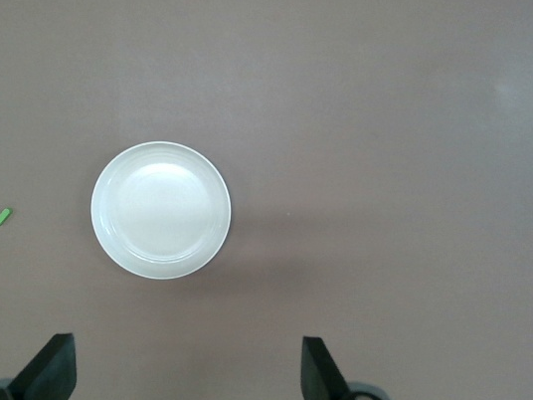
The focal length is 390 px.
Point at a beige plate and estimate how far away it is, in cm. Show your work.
Pixel: (161, 210)
Endpoints: (90, 210), (231, 210)
Size in pixels = 231 − 90 = 141 px
Actual size ≈ 20.0 cm
Depth = focal length × actual size / size in pixels = 390 × 20.0 / 141 = 55.3 cm
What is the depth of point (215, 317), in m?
0.595
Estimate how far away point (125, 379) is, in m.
0.608
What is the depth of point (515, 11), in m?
0.534
